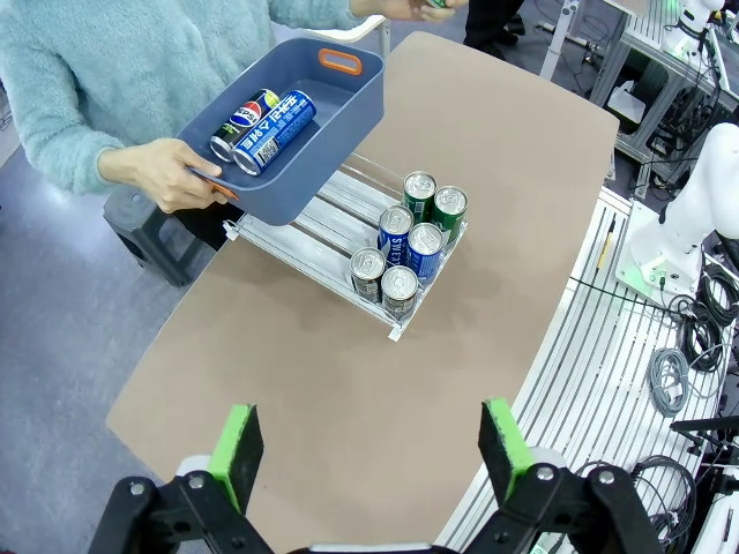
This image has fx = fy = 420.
For this image, is the camera closer to the surface at <467, 366> or not, when compared with the surface at <564, 193>? Answer: yes
For this image, is the camera closer to the surface at <62, 113> or not, when compared with the surface at <520, 308>? Answer: yes
At what distance from the camera does the surface at <409, 414> appear? Answer: Roughly 64.0 centimetres from the viewpoint.
The bench near <346, 381> is how far from the camera? Answer: Close to 66.3 centimetres.
I'd like the distance from the camera to the surface at <540, 30>. Answer: About 233.6 centimetres from the camera.
How far apart are the bench near <346, 381> and the surface at <540, 30> in real space, point to point? Answer: Just about 279.6 centimetres.
Can you tell how far the surface at <238, 326> is from the camera? Answer: It's about 70.2 centimetres away.
